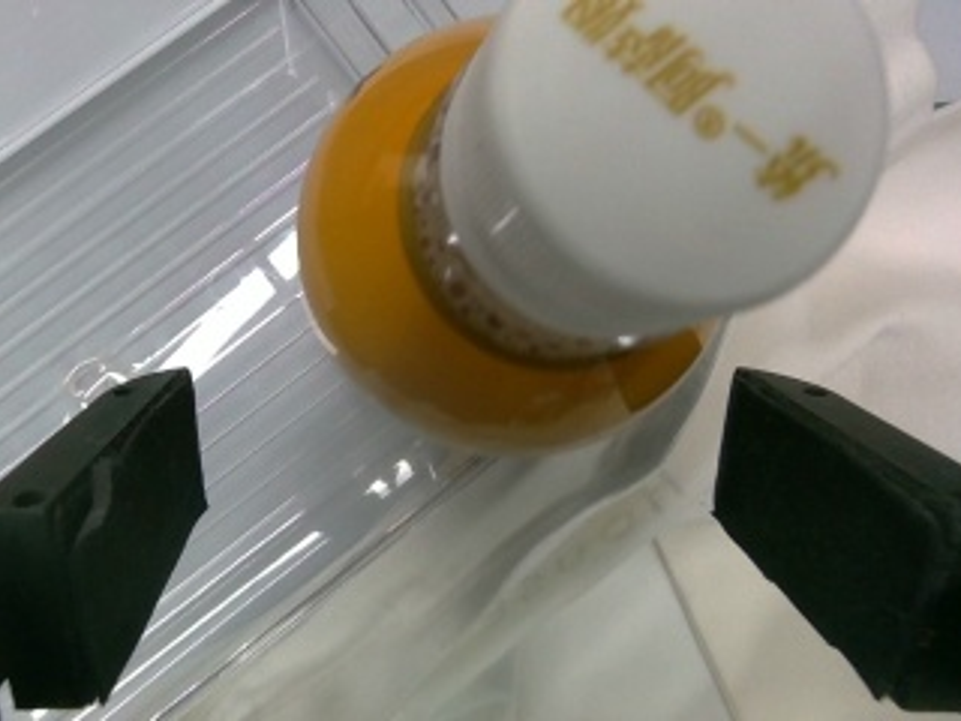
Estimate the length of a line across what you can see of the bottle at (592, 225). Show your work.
Real span ≈ 7.2 cm
Opposite edges: (298, 225), (854, 225)
Span in the image = 854 − 298 = 556 px
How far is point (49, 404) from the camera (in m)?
0.204
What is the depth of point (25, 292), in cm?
20.3
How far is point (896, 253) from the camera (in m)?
0.161
